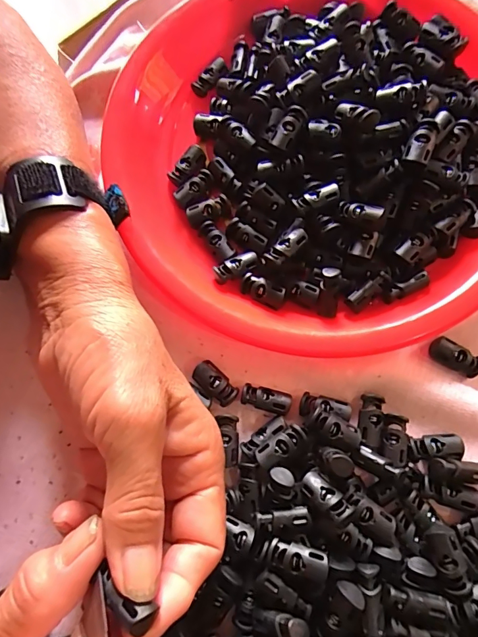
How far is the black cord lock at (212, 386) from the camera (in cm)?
23.1
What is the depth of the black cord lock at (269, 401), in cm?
22.6
